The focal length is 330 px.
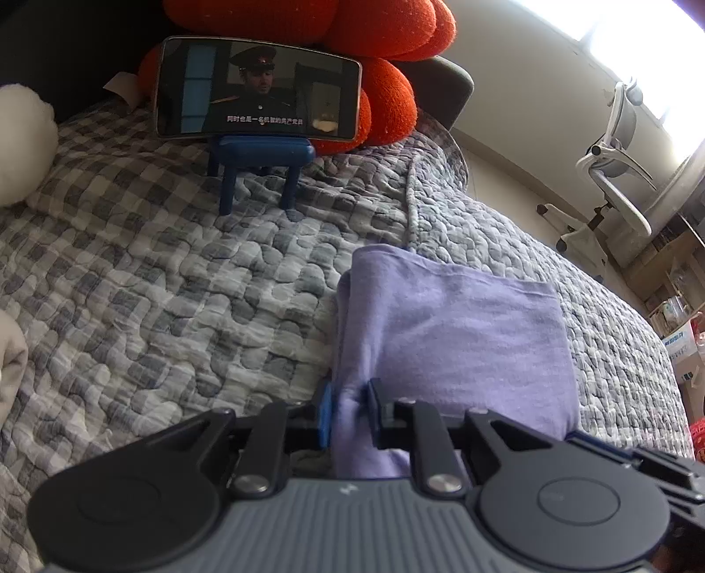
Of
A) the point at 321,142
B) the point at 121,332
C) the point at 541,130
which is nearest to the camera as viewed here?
the point at 121,332

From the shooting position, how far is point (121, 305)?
16.6 cm

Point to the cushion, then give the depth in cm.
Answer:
(388, 39), 23.9 cm

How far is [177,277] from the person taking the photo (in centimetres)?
19.0

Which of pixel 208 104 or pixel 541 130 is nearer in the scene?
pixel 208 104

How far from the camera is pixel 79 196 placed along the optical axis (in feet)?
0.60

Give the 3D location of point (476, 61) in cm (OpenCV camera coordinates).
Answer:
(75.8, -145.5, 140.3)

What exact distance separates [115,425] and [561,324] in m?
0.30

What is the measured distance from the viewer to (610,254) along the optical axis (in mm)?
1857

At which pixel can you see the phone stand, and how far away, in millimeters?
(260, 162), 207 millimeters

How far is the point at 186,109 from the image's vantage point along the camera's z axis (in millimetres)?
169

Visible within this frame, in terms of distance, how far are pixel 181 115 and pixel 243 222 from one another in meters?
0.10

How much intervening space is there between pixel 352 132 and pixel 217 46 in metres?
0.14

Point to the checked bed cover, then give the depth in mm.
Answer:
(154,287), 181 mm

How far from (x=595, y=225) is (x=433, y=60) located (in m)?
1.62

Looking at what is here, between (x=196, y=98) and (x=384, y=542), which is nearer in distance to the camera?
(x=384, y=542)

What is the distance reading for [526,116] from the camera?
5.085ft

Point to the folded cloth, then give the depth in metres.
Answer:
[463,334], 0.188 metres

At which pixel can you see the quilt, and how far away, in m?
(185,282), 0.191 m

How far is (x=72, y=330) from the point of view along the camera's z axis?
14.6cm

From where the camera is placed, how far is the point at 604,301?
1.232 ft

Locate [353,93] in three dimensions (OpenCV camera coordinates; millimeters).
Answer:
(5, -182, 233)
